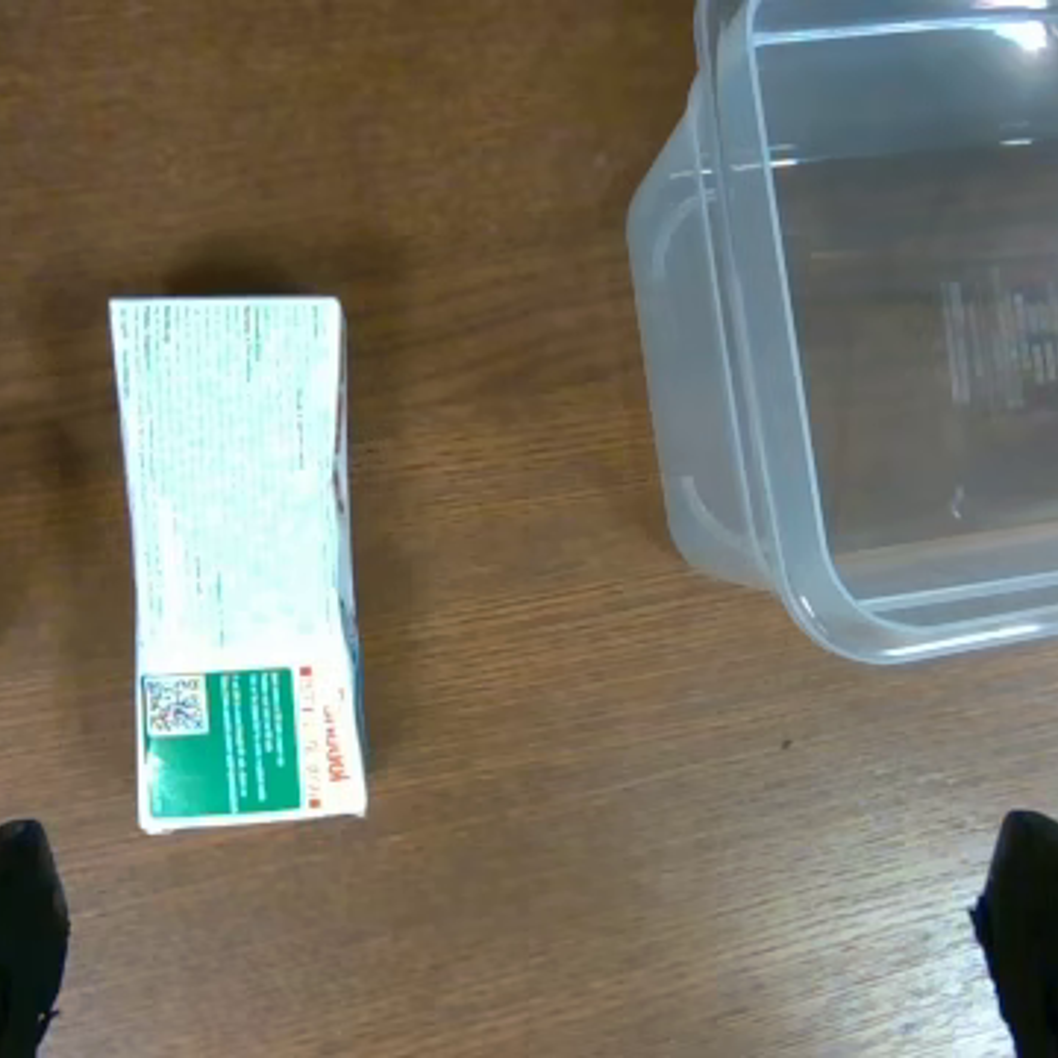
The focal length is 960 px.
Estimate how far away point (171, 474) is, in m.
0.210
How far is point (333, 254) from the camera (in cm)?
24.8
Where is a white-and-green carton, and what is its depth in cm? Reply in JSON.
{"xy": [230, 362], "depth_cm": 21.3}
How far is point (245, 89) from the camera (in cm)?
24.5
